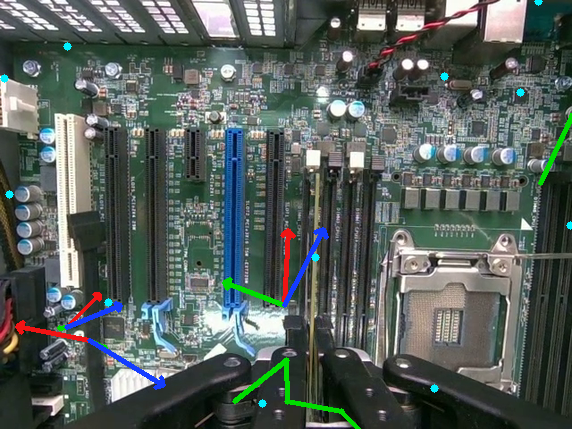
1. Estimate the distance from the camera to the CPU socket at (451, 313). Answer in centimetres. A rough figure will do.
approx. 19 cm
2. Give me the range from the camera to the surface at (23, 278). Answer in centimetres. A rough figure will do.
approx. 18 cm
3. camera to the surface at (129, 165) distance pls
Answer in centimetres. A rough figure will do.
approx. 19 cm
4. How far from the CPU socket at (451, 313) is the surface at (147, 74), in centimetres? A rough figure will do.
approx. 21 cm
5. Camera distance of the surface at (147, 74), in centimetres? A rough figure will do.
approx. 18 cm
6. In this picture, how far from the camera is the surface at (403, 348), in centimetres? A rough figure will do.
approx. 19 cm
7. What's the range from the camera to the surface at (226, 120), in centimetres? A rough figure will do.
approx. 18 cm
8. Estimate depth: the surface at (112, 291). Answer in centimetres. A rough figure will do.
approx. 18 cm
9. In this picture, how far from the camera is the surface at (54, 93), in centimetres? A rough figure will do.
approx. 18 cm
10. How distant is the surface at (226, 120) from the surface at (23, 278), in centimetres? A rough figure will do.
approx. 13 cm
